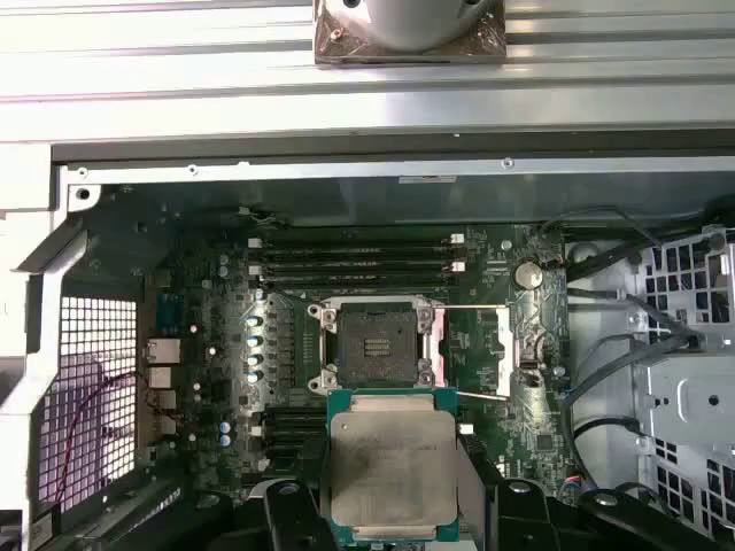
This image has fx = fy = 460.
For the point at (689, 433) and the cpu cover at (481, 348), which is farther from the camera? The cpu cover at (481, 348)
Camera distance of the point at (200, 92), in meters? 0.384 meters
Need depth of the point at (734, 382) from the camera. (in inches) 10.0 inches
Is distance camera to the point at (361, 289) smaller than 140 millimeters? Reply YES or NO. NO
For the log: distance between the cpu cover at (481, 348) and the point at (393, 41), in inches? 9.9 inches
